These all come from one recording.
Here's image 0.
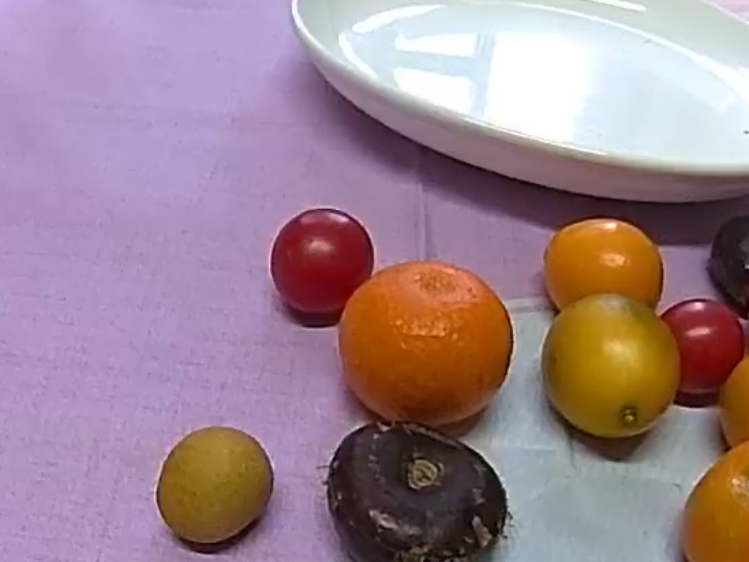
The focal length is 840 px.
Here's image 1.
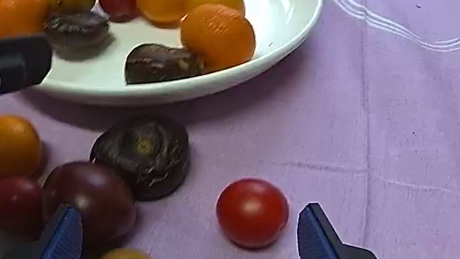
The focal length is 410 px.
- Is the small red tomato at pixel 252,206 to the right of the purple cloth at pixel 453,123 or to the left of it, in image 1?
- left
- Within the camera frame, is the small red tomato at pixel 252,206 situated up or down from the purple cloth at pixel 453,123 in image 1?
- down
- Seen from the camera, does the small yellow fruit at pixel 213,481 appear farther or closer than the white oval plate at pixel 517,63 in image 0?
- closer
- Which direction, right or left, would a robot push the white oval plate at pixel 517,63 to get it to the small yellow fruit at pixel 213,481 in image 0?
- left
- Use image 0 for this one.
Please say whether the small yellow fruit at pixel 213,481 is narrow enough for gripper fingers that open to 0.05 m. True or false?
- true
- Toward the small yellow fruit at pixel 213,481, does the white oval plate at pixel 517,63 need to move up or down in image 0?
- down
